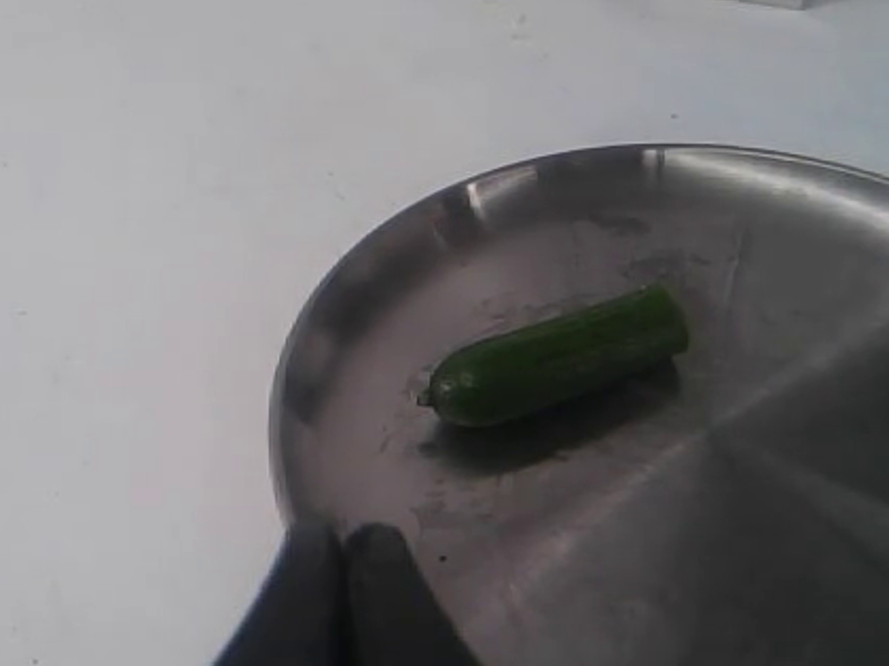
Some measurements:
Q1. How far does the vegetable extend at its longest?
[A] 0.086 m [B] 0.056 m [C] 0.023 m [D] 0.036 m
A1. A

Q2. Set the gripper width for the vegetable: how wide is it in m?
A2. 0.026 m

